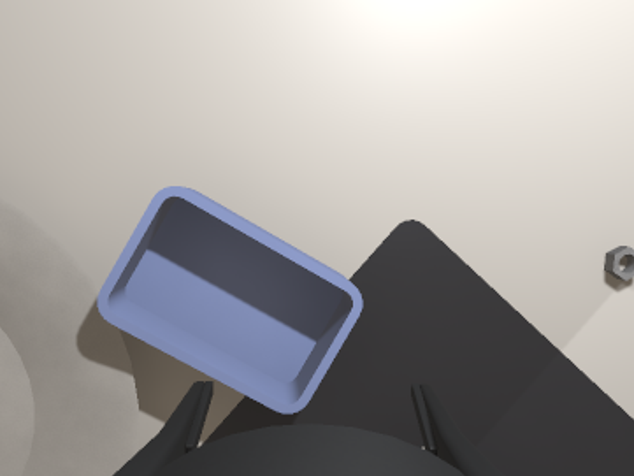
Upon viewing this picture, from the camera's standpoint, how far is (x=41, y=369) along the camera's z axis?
0.920ft

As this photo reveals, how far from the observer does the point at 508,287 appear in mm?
307

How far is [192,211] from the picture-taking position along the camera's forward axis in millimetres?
286

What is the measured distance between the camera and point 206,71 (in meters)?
0.285

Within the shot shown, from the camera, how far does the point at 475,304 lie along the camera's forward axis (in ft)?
1.002

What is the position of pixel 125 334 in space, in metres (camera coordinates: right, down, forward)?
(-0.098, 0.050, 0.290)

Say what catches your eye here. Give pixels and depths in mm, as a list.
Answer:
- tray [230, 299]: 290 mm
- nut [631, 266]: 308 mm

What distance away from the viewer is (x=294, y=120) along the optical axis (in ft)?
0.954

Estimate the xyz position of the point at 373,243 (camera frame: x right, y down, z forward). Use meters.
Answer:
(0.030, 0.003, 0.299)

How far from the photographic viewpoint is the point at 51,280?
27.1cm

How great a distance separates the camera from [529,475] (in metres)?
0.315
